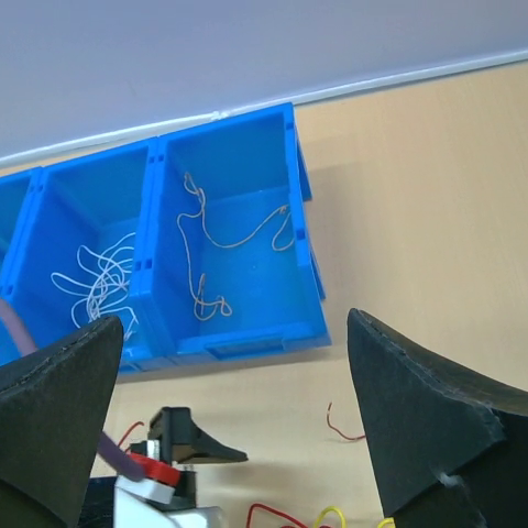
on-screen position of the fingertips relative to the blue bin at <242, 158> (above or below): Below.
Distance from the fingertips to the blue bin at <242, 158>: 15 inches.
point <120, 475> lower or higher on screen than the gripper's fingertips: Lower.
